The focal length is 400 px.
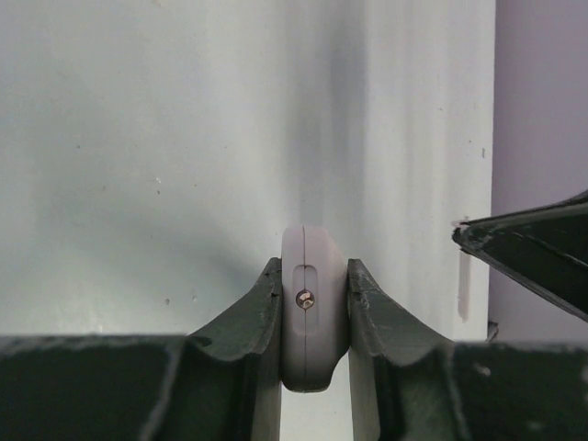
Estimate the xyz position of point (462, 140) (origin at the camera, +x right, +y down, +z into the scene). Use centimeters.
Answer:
(22.2, -10.6, 50.2)

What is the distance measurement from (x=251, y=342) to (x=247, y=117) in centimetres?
16.1

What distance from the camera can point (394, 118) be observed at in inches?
13.73

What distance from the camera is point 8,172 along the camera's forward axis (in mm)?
139

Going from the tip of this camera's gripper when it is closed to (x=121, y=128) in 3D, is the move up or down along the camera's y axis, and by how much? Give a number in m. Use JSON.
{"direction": "up", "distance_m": 0.057}

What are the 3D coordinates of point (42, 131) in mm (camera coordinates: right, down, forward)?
(-88, -31, 145)

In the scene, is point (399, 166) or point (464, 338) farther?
point (464, 338)

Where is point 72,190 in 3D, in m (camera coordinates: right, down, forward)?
(-0.082, -0.011, 0.154)

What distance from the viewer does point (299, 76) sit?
0.25m

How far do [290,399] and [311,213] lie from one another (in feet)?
0.40

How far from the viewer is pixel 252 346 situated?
2.95 inches

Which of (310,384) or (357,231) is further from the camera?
(357,231)

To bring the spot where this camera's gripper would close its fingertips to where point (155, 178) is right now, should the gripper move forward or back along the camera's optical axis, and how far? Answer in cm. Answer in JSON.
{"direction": "forward", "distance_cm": 3.0}

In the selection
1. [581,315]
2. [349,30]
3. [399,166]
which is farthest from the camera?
[399,166]

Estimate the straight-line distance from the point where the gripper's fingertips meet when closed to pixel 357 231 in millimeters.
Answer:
166

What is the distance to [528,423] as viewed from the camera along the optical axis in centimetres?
2.9

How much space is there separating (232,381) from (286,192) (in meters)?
0.19

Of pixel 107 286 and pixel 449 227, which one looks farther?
pixel 449 227

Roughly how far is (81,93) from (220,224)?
8.4 centimetres

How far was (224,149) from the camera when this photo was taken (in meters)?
0.21

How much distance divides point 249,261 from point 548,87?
612 millimetres

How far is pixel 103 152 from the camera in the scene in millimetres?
161

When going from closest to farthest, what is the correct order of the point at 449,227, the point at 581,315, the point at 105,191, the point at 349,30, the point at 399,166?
1. the point at 105,191
2. the point at 581,315
3. the point at 349,30
4. the point at 399,166
5. the point at 449,227

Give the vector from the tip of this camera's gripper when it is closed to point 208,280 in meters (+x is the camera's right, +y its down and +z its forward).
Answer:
(-0.053, 0.011, 0.054)

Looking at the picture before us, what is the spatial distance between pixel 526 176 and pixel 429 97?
1.091 feet

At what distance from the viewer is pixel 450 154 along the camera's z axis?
1.531 ft

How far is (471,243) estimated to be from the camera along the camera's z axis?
0.696ft
